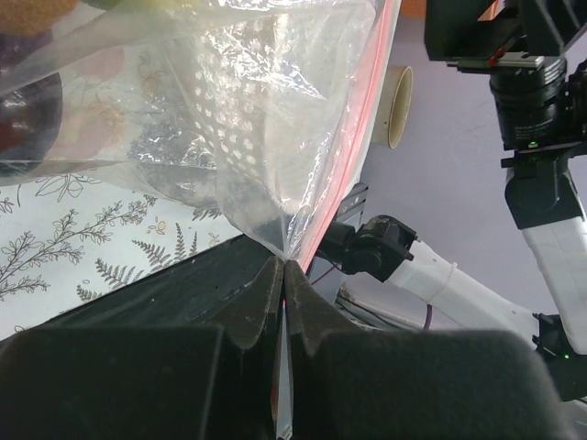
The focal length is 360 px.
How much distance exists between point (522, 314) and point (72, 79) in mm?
539

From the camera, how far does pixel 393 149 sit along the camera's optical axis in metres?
0.754

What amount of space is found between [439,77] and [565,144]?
0.399m

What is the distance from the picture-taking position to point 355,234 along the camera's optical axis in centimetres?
53.4

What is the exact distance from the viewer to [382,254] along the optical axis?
48.3 cm

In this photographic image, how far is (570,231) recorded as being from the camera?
1.190 feet

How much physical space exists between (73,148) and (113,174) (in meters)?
0.029

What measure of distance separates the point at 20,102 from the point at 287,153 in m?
0.132

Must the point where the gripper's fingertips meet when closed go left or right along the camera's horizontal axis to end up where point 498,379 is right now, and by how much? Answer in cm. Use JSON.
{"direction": "right", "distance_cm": 2.0}

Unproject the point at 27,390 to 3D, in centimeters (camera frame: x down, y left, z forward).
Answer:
(1.4, 2.2, 3.0)

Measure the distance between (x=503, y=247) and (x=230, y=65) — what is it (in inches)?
27.89

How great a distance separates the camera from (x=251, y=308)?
0.297 feet

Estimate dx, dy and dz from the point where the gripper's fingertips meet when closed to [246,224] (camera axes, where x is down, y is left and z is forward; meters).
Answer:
(-0.018, 0.018, 0.021)

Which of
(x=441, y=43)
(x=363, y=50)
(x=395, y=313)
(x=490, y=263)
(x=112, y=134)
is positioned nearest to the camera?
(x=363, y=50)

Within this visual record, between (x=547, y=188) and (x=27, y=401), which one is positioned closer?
(x=27, y=401)

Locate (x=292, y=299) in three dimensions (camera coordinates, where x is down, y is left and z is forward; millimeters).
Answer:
(21, -2, 99)

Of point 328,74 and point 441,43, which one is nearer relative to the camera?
point 328,74

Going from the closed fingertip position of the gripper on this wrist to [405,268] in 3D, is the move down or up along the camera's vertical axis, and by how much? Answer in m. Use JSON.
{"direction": "down", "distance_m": 0.042}

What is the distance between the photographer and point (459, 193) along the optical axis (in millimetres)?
717

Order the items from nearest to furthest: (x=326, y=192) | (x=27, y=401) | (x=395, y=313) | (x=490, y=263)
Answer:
(x=27, y=401) → (x=326, y=192) → (x=490, y=263) → (x=395, y=313)

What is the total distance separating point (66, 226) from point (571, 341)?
0.526 metres

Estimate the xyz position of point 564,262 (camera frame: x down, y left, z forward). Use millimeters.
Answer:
(42, -298, 380)

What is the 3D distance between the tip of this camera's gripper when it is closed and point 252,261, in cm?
28.6

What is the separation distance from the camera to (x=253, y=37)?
0.181 m

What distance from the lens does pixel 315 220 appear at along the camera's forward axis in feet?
0.541

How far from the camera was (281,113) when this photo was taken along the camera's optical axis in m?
0.182
